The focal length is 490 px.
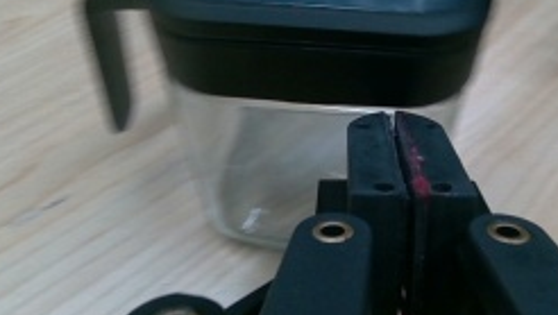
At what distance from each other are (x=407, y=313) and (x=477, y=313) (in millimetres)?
15

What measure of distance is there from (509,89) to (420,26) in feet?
0.402

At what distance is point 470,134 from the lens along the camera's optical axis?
182 mm

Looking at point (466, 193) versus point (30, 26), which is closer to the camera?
point (466, 193)

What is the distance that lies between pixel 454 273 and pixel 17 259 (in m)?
0.140

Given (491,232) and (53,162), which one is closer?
(491,232)

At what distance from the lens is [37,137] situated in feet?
0.649

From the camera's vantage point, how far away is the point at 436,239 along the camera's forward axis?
0.245ft

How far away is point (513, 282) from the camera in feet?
0.190

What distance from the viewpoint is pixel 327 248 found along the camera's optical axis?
68 mm

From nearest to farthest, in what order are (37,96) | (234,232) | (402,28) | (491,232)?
(491,232) < (402,28) < (234,232) < (37,96)

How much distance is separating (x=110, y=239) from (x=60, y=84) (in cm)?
8.4

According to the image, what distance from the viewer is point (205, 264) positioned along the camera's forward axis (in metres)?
0.157

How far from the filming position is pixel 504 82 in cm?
20.0

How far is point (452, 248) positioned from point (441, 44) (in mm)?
44

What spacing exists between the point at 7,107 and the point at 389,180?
182 mm

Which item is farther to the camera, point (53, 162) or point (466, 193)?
point (53, 162)

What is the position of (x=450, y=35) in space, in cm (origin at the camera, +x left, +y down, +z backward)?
(-3.5, -2.5, -9.7)

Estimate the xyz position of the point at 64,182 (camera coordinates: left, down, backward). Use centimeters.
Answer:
(7.4, 0.8, -18.3)

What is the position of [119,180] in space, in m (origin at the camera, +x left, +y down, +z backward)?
(0.055, 0.008, -0.182)

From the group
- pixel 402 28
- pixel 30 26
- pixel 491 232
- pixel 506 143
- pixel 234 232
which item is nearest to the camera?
pixel 491 232

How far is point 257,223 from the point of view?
150 mm

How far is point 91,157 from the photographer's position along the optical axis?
0.621ft
